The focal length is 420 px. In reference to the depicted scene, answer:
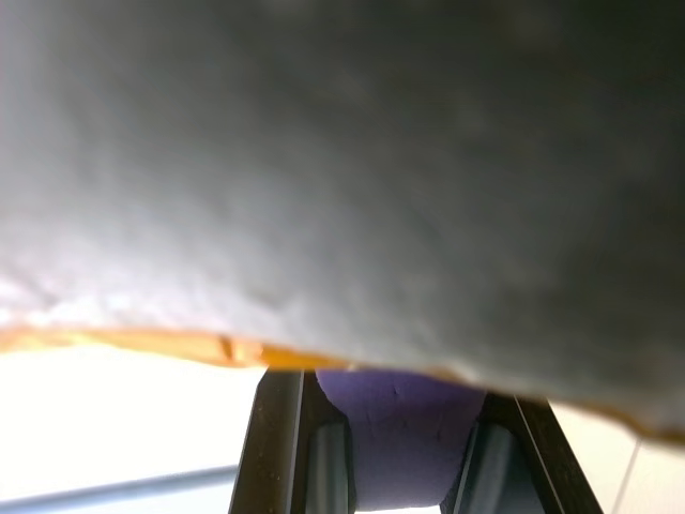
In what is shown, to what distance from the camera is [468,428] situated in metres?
0.067

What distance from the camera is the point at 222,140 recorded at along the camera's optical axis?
0.048 meters

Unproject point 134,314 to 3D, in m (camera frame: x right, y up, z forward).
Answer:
(-0.031, -0.008, 0.062)

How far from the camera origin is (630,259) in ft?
0.130

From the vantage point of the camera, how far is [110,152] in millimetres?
49

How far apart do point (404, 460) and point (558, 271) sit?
4.2 centimetres

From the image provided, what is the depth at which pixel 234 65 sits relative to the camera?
0.046 meters

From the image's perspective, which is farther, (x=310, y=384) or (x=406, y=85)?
(x=310, y=384)

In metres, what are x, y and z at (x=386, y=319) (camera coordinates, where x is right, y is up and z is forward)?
(0.006, -0.008, 0.056)

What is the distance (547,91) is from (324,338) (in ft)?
0.136

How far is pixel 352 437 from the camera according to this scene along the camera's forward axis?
0.068m

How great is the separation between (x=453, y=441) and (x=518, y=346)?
0.026 m

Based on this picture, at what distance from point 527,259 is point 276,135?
0.031 m

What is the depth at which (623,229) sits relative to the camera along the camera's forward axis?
40 millimetres

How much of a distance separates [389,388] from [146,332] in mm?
39

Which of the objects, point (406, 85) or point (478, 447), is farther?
point (478, 447)

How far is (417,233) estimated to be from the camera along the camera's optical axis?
5.0 centimetres

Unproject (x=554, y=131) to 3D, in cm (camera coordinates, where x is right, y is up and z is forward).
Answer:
(2.2, 1.3, 4.3)

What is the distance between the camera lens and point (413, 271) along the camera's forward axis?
0.052 m
